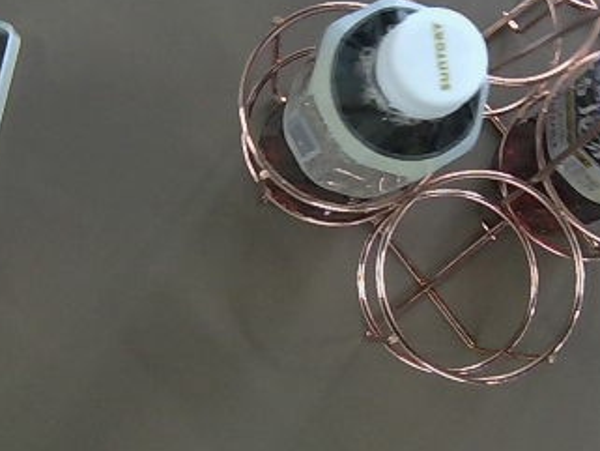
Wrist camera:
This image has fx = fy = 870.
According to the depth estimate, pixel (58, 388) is 46.0 cm from the camera.
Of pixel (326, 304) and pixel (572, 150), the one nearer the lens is pixel (572, 150).
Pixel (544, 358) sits 46.1 cm from the camera.
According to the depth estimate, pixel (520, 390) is 46.1 cm from the camera.
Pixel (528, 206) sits 43.4 cm from the camera.
